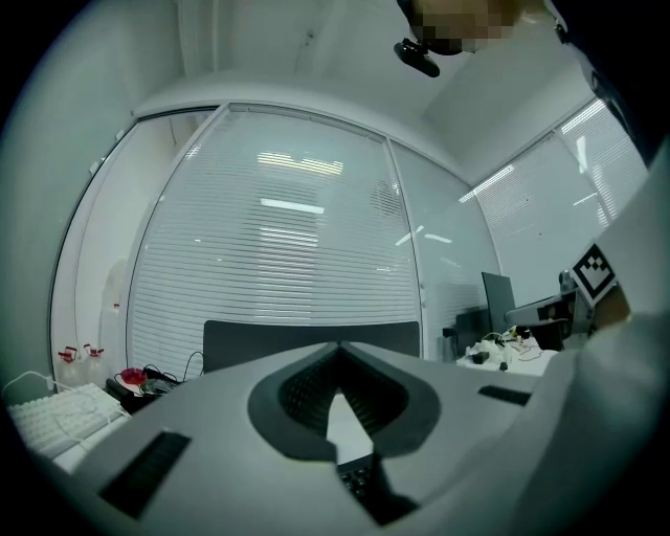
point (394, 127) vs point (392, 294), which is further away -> Point (394, 127).
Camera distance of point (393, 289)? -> 66.8 centimeters.
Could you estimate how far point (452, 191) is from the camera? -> 116.6 centimeters.
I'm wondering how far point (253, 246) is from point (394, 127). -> 160.5 centimeters.
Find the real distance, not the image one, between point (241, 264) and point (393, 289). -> 61.3 centimeters.
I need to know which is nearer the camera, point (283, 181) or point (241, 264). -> Point (241, 264).
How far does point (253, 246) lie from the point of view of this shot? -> 53.2 centimeters.
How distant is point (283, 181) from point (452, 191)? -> 143.8 centimeters.
